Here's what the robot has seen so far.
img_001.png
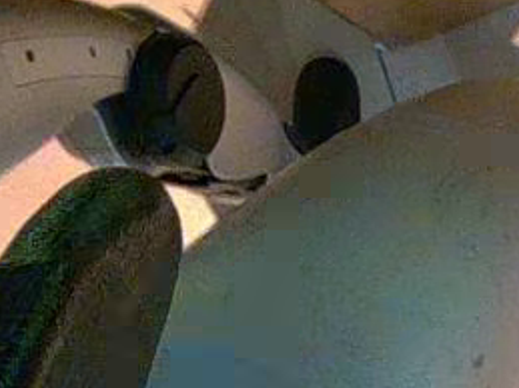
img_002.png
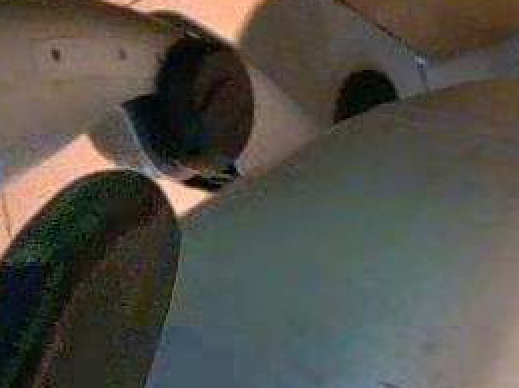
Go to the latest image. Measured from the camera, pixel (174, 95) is 17.4 inches away.
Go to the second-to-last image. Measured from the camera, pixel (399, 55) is 26.7 inches away.
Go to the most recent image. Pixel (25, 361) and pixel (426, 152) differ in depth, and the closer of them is pixel (25, 361).
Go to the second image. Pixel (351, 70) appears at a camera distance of 27.9 inches.
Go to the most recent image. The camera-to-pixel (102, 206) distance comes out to 3.6 inches.
